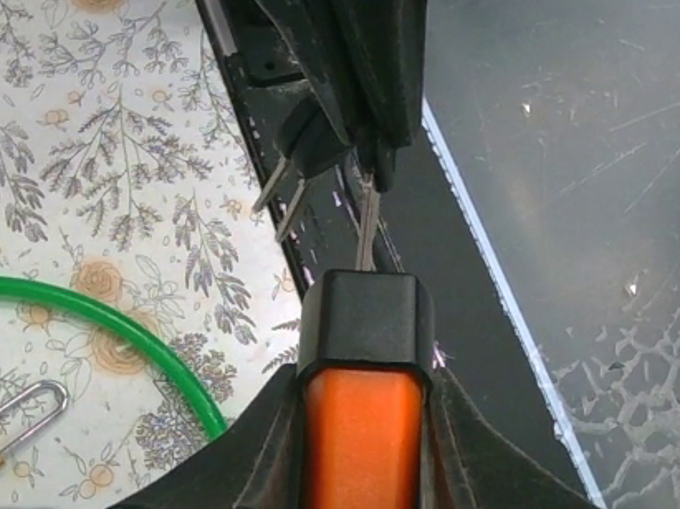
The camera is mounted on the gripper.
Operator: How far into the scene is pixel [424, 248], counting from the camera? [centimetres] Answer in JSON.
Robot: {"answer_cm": 47.8}
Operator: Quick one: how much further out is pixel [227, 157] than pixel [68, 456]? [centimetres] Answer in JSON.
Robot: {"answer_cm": 8.8}
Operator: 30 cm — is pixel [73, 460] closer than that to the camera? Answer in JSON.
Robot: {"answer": false}
